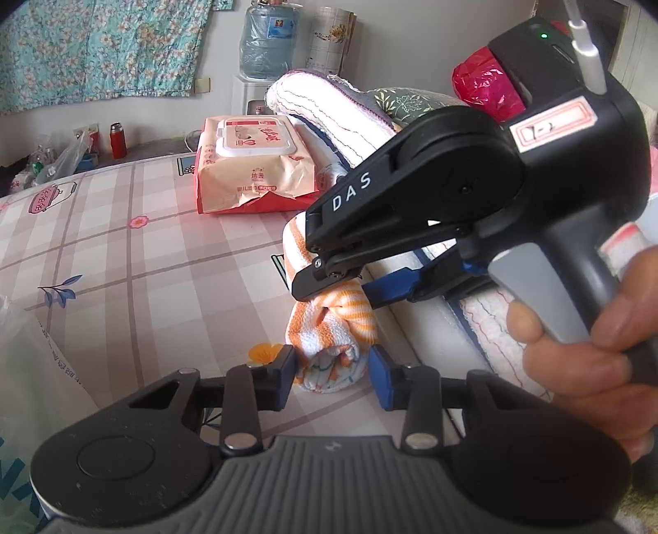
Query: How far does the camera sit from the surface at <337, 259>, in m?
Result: 0.148 m
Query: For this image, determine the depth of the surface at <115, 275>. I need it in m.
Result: 0.204 m
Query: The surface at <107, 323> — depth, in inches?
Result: 6.9 in
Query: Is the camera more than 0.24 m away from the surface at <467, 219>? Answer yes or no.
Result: No
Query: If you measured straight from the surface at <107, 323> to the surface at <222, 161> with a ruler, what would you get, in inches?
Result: 6.4 in
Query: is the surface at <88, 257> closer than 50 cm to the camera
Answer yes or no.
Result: Yes
